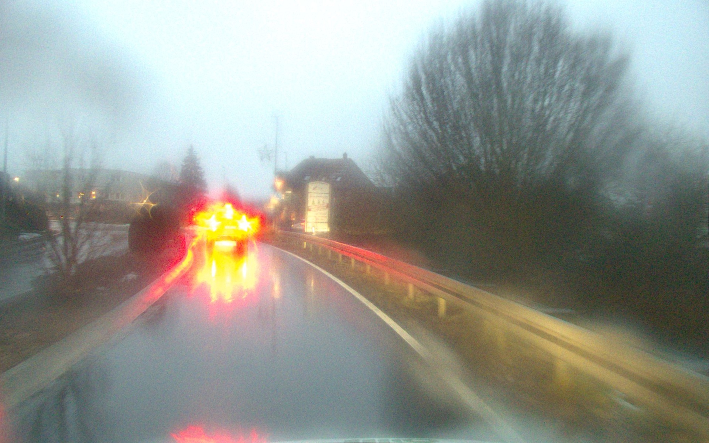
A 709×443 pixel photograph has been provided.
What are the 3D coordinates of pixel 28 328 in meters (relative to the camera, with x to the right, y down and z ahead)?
(-3.90, 1.24, 7.02)

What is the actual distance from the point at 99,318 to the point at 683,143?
20.7 metres

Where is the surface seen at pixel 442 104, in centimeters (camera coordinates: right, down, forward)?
(186, -244, 1348)

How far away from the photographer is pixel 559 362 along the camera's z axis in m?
6.16

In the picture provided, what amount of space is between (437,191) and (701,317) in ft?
26.9

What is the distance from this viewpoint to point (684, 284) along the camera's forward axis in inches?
665

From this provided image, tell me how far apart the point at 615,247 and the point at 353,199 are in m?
9.65

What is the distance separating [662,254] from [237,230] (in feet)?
59.1

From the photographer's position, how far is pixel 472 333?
7.88 meters

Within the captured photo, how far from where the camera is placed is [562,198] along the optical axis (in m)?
13.8

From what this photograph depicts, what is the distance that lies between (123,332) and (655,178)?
20.2m

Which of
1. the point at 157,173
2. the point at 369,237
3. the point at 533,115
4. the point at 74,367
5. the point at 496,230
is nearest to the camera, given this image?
the point at 74,367

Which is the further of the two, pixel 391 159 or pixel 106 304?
pixel 391 159

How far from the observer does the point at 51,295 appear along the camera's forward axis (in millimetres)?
9290

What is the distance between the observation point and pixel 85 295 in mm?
9578

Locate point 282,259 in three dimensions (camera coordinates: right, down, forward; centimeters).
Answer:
(-555, 283, 4243)

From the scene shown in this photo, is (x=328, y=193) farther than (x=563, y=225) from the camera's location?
Yes

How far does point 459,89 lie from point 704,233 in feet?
33.5

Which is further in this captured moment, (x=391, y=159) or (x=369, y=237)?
(x=369, y=237)

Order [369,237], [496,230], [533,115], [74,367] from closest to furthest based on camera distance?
[74,367]
[533,115]
[496,230]
[369,237]

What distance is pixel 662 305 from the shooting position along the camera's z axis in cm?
1608

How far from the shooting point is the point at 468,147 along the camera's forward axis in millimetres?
14204

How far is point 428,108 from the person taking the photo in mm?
14646
